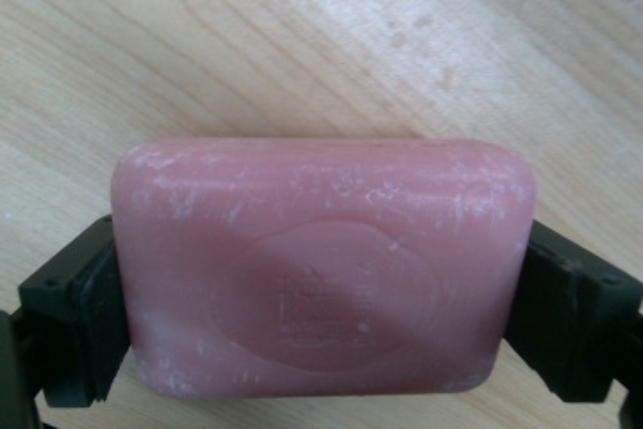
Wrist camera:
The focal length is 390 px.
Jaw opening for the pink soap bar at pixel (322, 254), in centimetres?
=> About 4.8 cm.
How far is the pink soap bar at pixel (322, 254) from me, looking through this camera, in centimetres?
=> I'd estimate 6.4 cm.
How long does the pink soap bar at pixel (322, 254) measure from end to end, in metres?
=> Best guess, 0.071 m.
